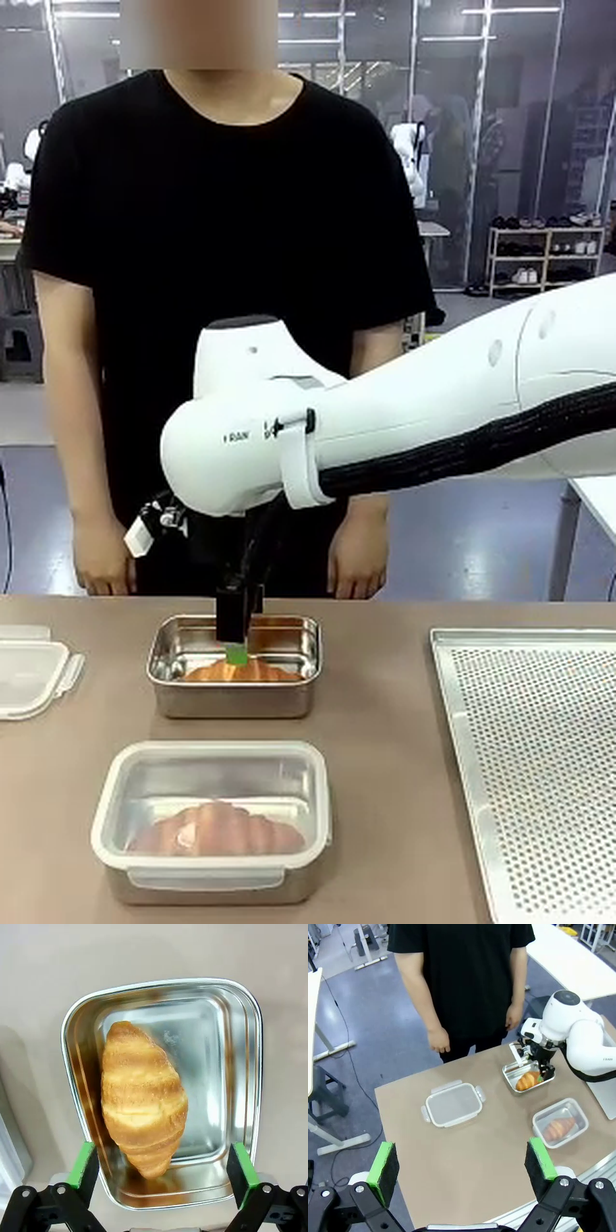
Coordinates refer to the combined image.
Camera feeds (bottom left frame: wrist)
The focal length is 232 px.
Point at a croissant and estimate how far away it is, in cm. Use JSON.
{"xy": [143, 1107], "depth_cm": 16.1}
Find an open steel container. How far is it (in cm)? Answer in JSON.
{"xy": [239, 1085], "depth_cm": 18.1}
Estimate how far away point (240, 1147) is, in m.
0.122
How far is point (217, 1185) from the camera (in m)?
0.202
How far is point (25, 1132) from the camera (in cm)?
22.3
